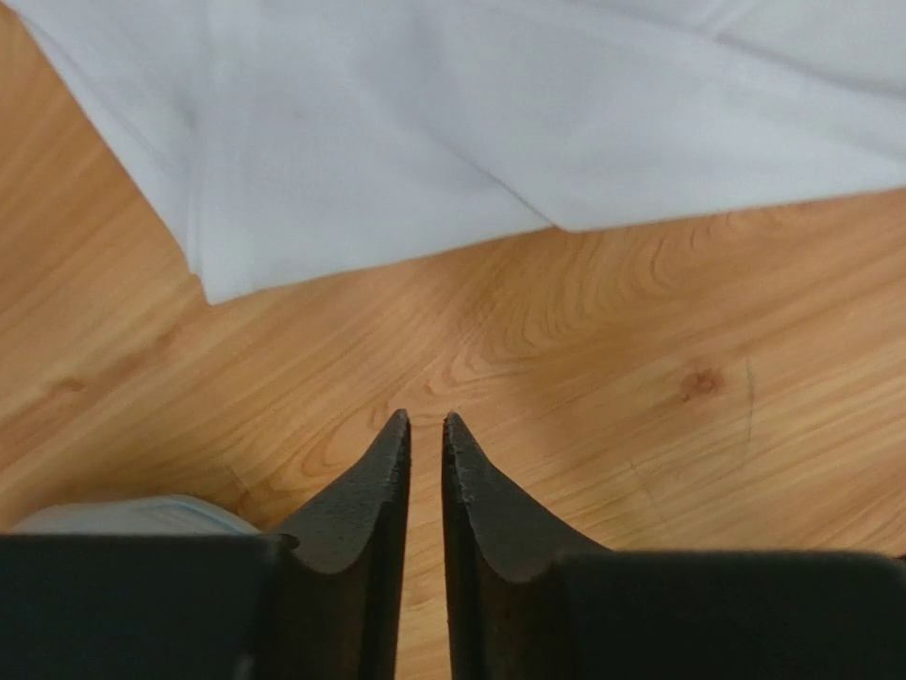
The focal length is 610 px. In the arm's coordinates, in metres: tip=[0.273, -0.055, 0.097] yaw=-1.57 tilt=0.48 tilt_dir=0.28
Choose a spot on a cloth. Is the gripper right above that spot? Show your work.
Cloth: at (342, 133)
Where the gripper would land: (463, 297)
Error right in the picture ≈ -0.045 m
Error up in the picture ≈ 0.059 m
Picture right, in the arm's axes = (cos(yaw), sin(yaw)) = (cos(-1.57), sin(-1.57)) = (0.001, -1.000)
Picture up, in the arm's axes = (-sin(yaw), cos(yaw)) = (1.000, 0.001)
Move = error right · picture right + error up · picture up = -0.045 · (0.001, -1.000) + 0.059 · (1.000, 0.001) = (0.059, 0.045) m
Target = tip + move = (0.273, -0.055) + (0.059, 0.045) = (0.332, -0.010) m
Distance to move = √(0.059² + 0.045²) = 0.074 m
Lined up (within 0.02 m)? 0.074 ≥ 0.02, so no
